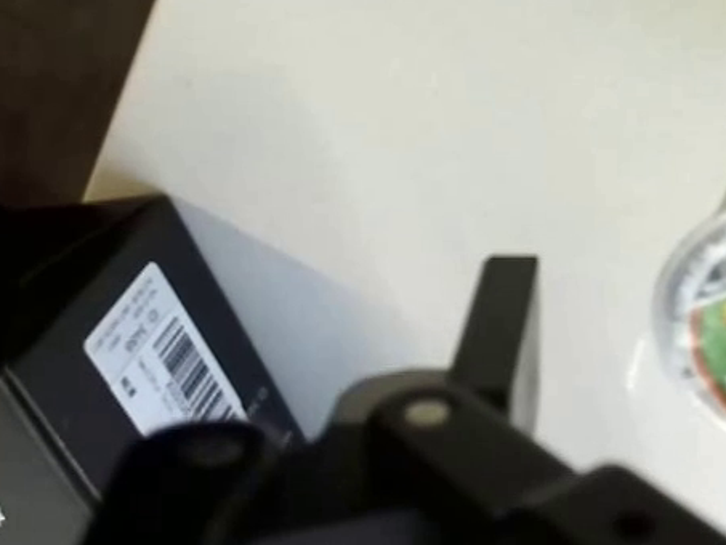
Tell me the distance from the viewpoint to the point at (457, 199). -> 0.278 metres
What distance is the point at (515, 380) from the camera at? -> 0.128 metres
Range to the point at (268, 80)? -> 0.276 metres
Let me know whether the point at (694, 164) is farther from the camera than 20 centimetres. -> yes
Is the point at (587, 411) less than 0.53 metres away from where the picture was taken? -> yes
